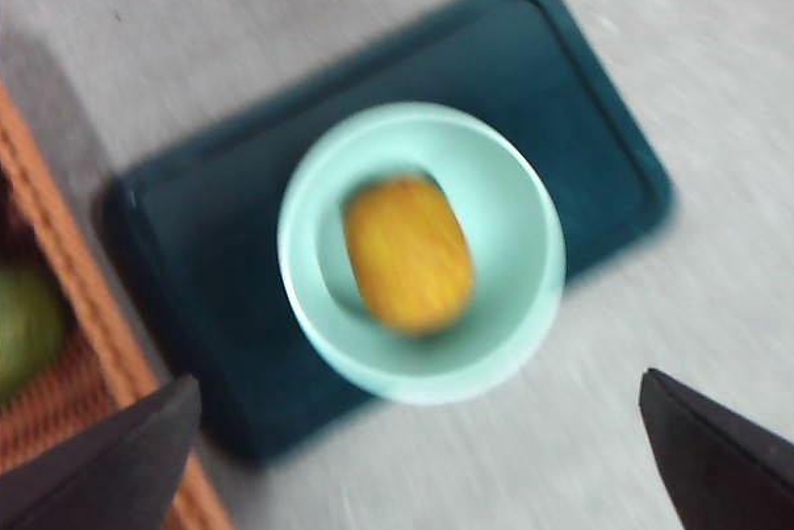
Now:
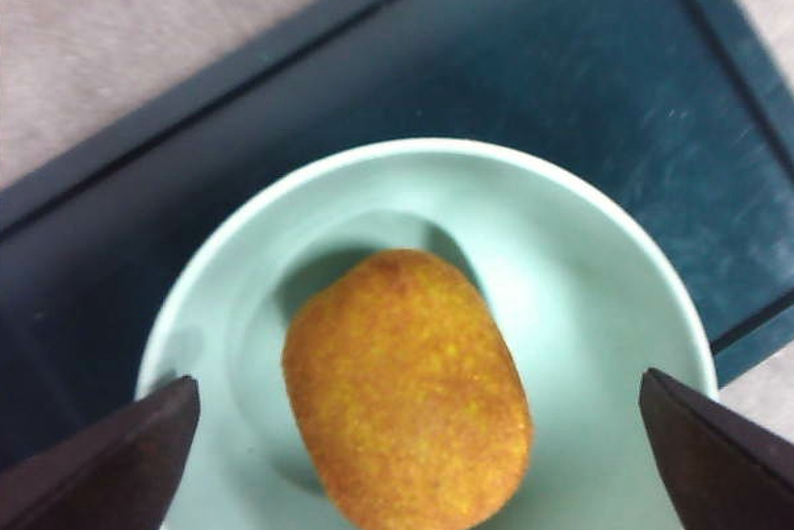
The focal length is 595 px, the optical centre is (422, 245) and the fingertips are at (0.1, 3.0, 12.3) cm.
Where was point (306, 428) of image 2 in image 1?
[357, 261]
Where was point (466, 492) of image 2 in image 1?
[437, 294]
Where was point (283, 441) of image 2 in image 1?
[341, 280]
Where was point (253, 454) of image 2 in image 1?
[325, 286]
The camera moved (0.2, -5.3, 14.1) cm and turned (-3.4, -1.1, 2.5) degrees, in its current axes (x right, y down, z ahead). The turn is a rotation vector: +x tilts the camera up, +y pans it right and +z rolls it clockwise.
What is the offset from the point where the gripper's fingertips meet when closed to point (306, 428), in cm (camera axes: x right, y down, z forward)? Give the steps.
Same point in image 1: (357, 261)
Lens distortion: small
Without the rotation = (357, 261) rotated by (3.4, 1.1, -2.5) degrees = (369, 228)
Shift in y = 228 - 428 = -200 px
Pixels from centre = 228 - 245 = -17 px
Depth = (focal length × move down - pixels from centre × move ahead) / shift = (595 × (-5.3) - (-17) × 14.1) / (-200) = (-3153.5 - (-239.7)) / (-200) = -2913.8 / (-200) = 14.6 cm
Right of the camera = (x - centre x) × depth / focal length = (306 - 422) × 14.6 / 595 = -2.8 cm
Down from the camera = (y - centre y) × depth / focal length = (428 - 245) × 14.6 / 595 = 4.5 cm
From the fingertips = (right, down, depth) - fingertips = (-2.8, 4.5, 14.6) - (0.1, 3.0, 12.3) = (-2.9, 1.5, 2.3) cm
Would the fingertips close on that exact spot? no
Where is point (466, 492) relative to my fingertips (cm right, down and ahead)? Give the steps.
Same point in image 1: (437, 294)
Lens distortion: small
Without the rotation = (437, 294) rotated by (3.4, 1.1, -2.5) degrees = (450, 258)
Shift in y = 258 - 492 = -234 px
Pixels from centre = 258 - 245 = 13 px
Depth = (focal length × move down - pixels from centre × move ahead) / shift = (595 × (-5.3) - 13 × 14.1) / (-234) = (-3153.5 - 183.3) / (-234) = -3336.8 / (-234) = 14.3 cm
Right of the camera = (x - centre x) × depth / focal length = (466 - 422) × 14.3 / 595 = 1.1 cm
Down from the camera = (y - centre y) × depth / focal length = (492 - 245) × 14.3 / 595 = 5.9 cm
From the fingertips = (right, down, depth) - fingertips = (1.1, 5.9, 14.3) - (0.1, 3.0, 12.3) = (1.0, 2.9, 2.0) cm
Would the fingertips close on that exact spot? no
